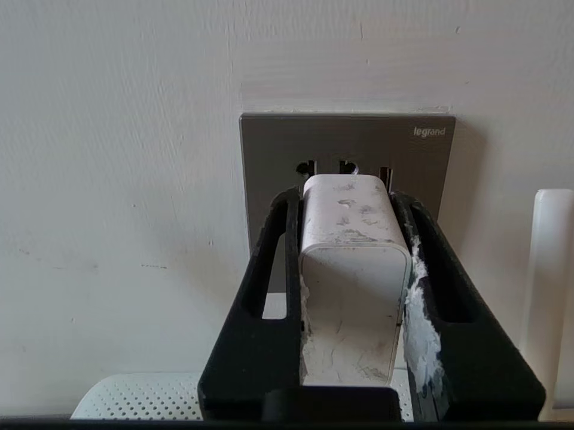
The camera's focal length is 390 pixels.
Q1. Give me the depth of the wall socket at (x=271, y=143). Give it in centimetres.
A1. about 15.8cm

Q2. Give me the depth of the adapter at (x=354, y=263). Give it in centimetres.
A2. about 9.1cm

Q3. Give me the depth of pixel (x=58, y=357). Give it in centimetres.
A3. about 22.6cm

Q4. Give me the depth of pixel (x=22, y=262). Give it in centimetres.
A4. about 19.8cm

